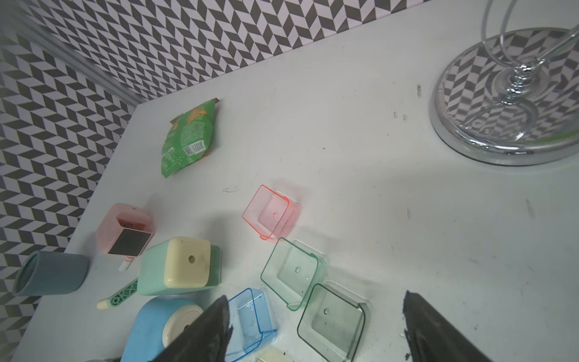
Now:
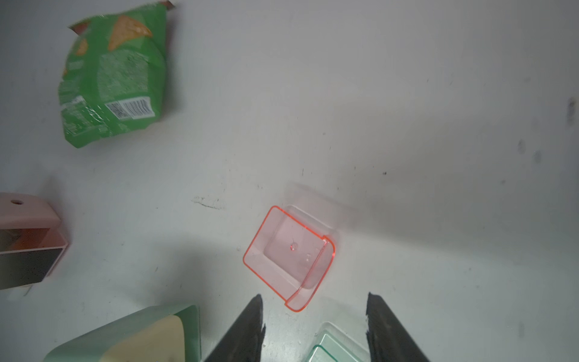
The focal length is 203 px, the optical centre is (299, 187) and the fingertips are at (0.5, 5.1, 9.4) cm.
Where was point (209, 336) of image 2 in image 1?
[226, 267]
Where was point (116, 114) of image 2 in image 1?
[187, 153]
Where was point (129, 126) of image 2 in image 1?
[193, 158]
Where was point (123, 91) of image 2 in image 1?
[191, 139]
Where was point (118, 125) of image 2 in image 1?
[187, 159]
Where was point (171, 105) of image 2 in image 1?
[214, 145]
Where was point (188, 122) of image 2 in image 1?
[223, 152]
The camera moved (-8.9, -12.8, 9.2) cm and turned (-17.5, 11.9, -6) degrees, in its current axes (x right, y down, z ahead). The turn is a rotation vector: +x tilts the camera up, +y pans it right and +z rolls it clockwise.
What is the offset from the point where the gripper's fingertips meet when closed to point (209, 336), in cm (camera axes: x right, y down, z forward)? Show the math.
Same point in image 1: (226, 267)
Lens distortion: small
Without the rotation = (226, 267) rotated by (17.5, -11.9, 6) degrees = (175, 195)
Shift in y = 195 - 336 = -141 px
Pixels from centre = 195 - 187 = 8 px
Depth = (focal length × move down - pixels from centre × move ahead) / shift = (203 × (-12.8) - 8 × 9.2) / (-141) = (-2598.4 - 73.6) / (-141) = -2672 / (-141) = 19.0 cm
Right of the camera ≈ -8.6 cm
Down from the camera ≈ 13.1 cm
Offset = (right, down, depth) - fingertips = (-8.6, 13.1, 19.0) - (0.5, 5.1, 9.4) = (-9.1, 8.0, 9.6) cm
Between the fingers? no
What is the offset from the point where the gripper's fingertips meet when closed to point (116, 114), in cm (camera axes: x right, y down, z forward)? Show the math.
Same point in image 1: (187, 153)
Lens distortion: small
Without the rotation = (187, 153) rotated by (17.5, -11.9, 6) degrees = (113, 52)
Shift in y = 52 - 114 = -62 px
Pixels from centre = 52 - 187 = -135 px
Depth = (focal length × move down - pixels from centre × move ahead) / shift = (203 × (-12.8) - (-135) × 9.2) / (-62) = (-2598.4 - (-1242)) / (-62) = -1356.4 / (-62) = 21.9 cm
Right of the camera ≈ -19.9 cm
Down from the camera ≈ -7.4 cm
Offset = (right, down, depth) - fingertips = (-19.9, -7.4, 21.9) - (0.5, 5.1, 9.4) = (-20.4, -12.5, 12.5) cm
Between the fingers? no
